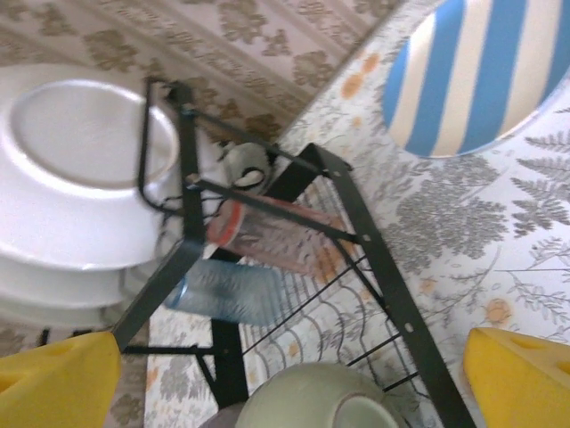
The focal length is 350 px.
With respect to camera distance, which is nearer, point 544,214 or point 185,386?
point 544,214

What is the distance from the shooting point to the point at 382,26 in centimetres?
50.0

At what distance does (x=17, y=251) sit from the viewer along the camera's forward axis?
20.0 cm

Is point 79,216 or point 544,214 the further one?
point 544,214

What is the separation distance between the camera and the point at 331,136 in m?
0.519

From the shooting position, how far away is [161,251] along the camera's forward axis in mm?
241

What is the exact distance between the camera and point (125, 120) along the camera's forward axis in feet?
0.884

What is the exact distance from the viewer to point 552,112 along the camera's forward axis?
29.3 centimetres

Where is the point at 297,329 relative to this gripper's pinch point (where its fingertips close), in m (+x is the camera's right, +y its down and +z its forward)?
(0.013, 0.119, 0.373)

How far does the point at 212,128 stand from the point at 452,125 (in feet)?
1.373

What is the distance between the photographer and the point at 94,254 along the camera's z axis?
21.7 centimetres

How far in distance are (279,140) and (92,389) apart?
0.599 meters

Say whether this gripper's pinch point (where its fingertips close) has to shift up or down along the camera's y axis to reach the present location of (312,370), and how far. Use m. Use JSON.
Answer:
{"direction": "down", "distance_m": 0.088}

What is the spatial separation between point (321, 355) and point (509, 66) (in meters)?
0.368

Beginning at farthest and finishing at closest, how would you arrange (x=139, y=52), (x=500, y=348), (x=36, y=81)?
(x=139, y=52) > (x=36, y=81) > (x=500, y=348)

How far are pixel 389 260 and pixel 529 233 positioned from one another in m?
0.119

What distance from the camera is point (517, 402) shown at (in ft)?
0.244

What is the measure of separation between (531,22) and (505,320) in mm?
277

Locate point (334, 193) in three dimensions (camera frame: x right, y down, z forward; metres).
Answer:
(0.065, -0.029, 0.482)

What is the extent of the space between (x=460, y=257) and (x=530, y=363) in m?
0.276

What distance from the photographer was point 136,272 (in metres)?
0.247

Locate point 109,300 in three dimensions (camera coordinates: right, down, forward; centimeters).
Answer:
(-12.7, 6.1, 24.6)

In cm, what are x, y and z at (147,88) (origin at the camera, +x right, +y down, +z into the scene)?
(-11.7, -10.5, 28.9)

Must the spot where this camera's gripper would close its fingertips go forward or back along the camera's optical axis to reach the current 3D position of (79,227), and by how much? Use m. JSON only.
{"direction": "forward", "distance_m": 0.122}

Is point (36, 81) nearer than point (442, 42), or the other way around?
point (36, 81)

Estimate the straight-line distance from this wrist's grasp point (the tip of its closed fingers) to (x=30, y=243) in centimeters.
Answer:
18.9

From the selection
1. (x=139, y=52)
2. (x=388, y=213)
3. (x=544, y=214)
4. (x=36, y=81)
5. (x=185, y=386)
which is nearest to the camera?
(x=36, y=81)
